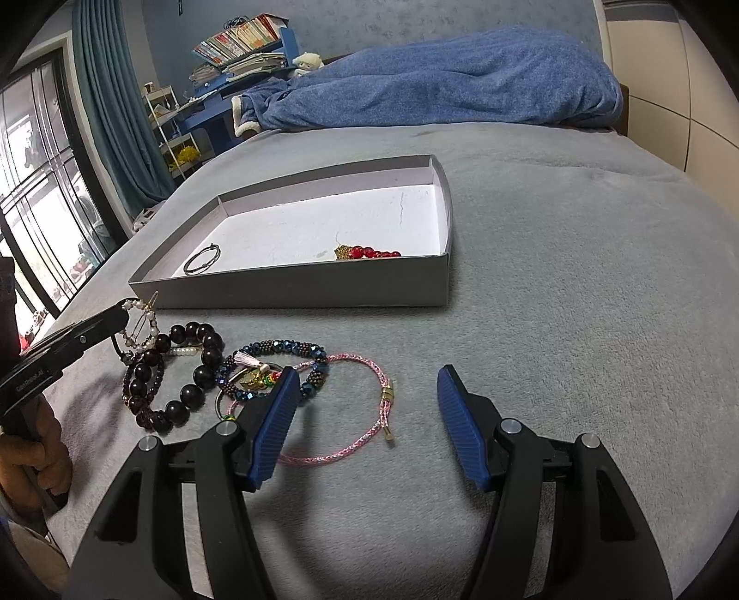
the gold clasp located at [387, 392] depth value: 0.130 metres.
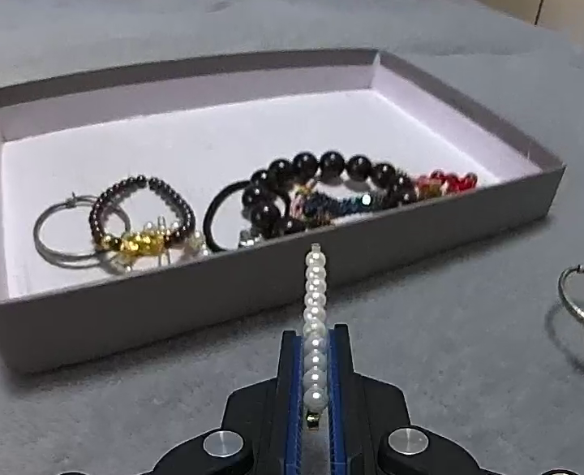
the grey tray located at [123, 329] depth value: 0.158 metres.
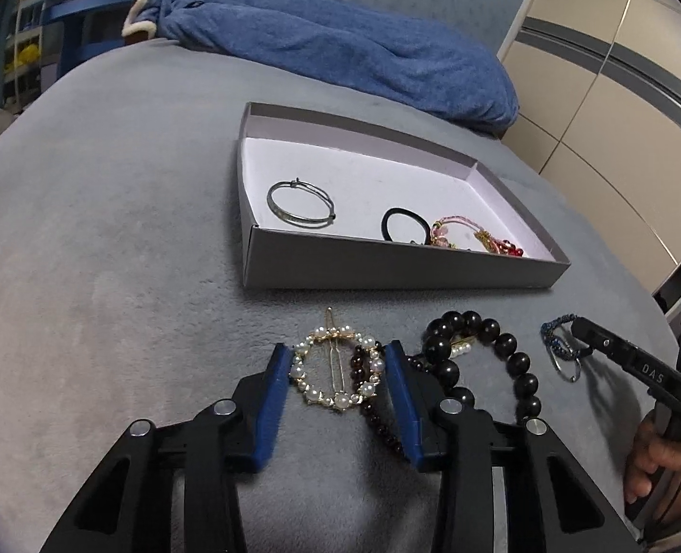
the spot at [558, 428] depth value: 0.131 metres.
